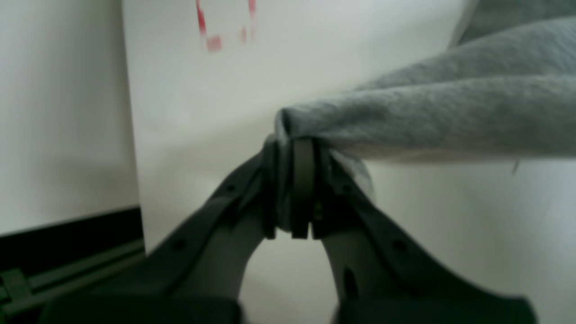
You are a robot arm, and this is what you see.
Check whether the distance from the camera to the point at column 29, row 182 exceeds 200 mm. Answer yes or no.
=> Yes.
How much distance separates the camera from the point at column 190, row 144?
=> 333 mm.
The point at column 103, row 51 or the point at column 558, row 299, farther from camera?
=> The point at column 103, row 51.
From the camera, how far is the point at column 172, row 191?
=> 350 mm.
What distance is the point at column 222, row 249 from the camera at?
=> 71 mm.
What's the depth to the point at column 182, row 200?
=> 343 mm.
